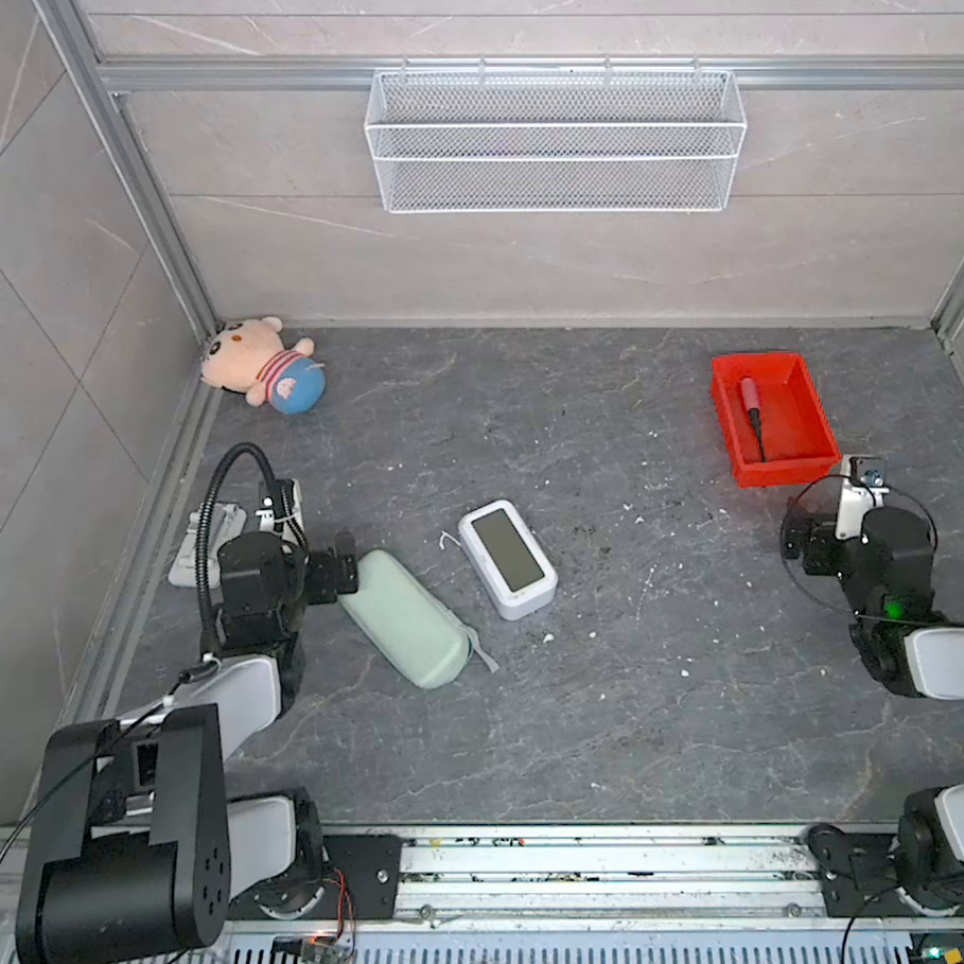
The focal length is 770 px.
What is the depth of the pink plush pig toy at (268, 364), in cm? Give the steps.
Actual size ≈ 18.4 cm
Opposite edges: (210, 335), (326, 393)
Size in pixels = √((326 − 210)² + (393 − 335)²) = 130 px
Depth = focal length × actual size / size in pixels = 770 × 18.4 / 130 = 109.0 cm
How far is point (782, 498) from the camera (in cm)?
103.4
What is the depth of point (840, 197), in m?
1.095
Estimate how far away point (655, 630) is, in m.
0.917
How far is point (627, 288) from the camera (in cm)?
122.9
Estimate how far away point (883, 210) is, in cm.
111.6
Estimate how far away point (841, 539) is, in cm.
84.0
